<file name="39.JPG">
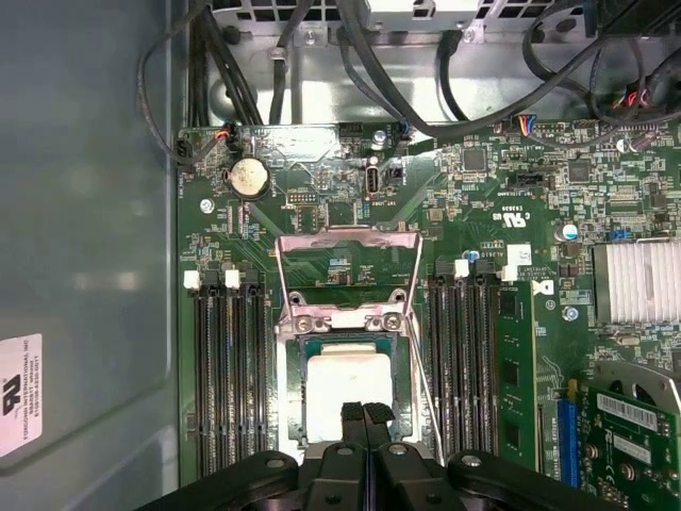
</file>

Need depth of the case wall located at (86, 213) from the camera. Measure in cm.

14.9

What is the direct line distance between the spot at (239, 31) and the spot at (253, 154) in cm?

8.0

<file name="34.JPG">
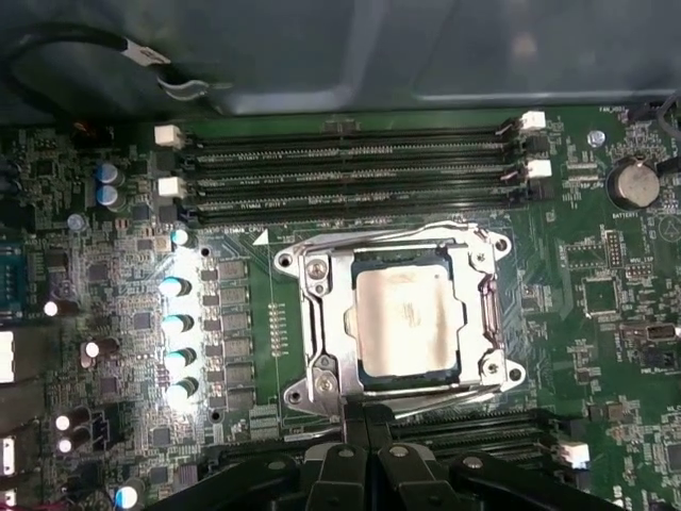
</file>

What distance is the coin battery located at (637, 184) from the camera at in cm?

18.8

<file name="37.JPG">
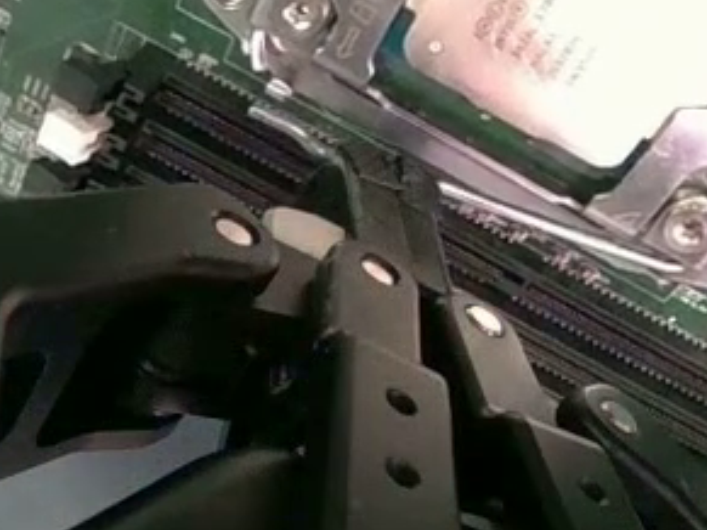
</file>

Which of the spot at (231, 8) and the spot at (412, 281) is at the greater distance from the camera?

spot at (231, 8)

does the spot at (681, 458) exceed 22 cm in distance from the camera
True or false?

False

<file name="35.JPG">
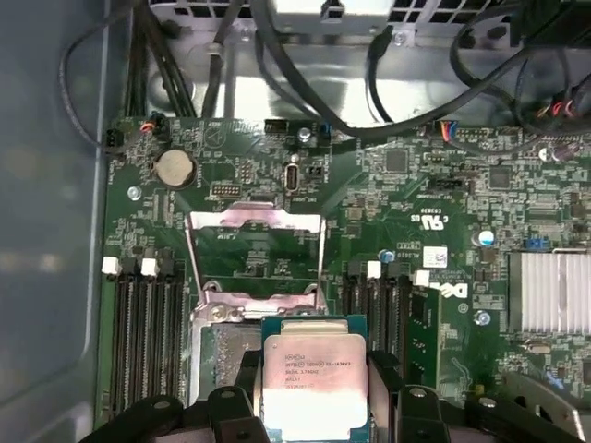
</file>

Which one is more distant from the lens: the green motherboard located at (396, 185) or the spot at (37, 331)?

green motherboard located at (396, 185)

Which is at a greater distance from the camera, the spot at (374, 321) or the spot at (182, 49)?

spot at (182, 49)

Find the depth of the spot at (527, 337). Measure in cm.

19.8

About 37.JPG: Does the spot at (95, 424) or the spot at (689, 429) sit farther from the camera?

spot at (689, 429)

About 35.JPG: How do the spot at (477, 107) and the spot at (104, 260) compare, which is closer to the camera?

spot at (104, 260)

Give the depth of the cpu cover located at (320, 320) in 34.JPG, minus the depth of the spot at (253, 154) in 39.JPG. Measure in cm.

-6.0

